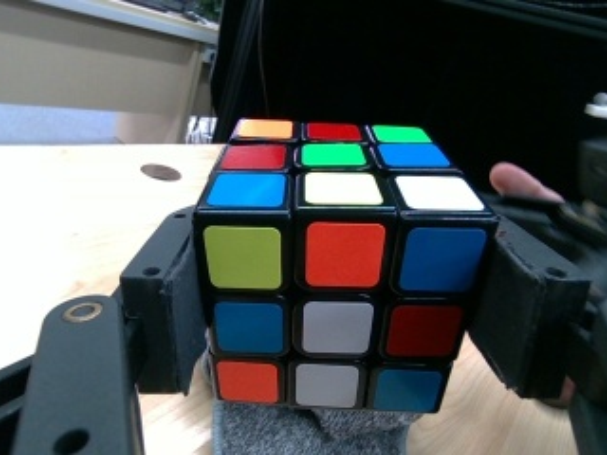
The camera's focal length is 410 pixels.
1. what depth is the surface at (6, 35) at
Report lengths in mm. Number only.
1220
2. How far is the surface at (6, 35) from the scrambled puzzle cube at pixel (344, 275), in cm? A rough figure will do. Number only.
158
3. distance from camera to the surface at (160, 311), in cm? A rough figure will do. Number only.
7
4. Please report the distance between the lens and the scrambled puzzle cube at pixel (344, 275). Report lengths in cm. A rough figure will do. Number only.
9
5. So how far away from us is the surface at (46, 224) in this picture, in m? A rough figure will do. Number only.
0.33
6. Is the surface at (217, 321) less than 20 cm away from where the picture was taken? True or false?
True
